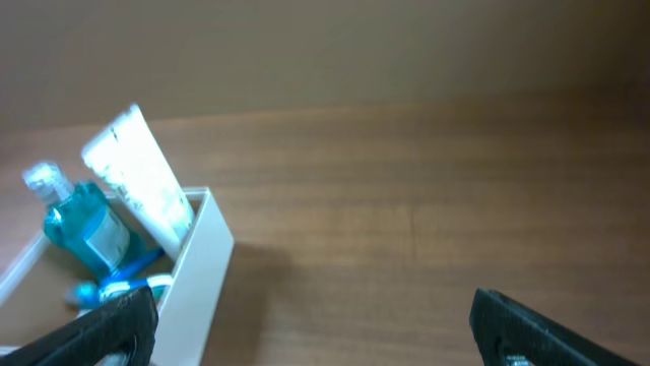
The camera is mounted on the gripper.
Query: quick check: the blue mouthwash bottle left or right of the tool tip
Result: left
Query: Lateral shift needed to align the end effector with the white Pantene tube (inches)? Use signs: + is right.
Result: -7.2
Query: Project the fingertip-to-white Pantene tube vector onto the approach axis: how long is it (inches)?
Result: 8.2
Query: The blue mouthwash bottle — depth (inches)?
Result: 14.0
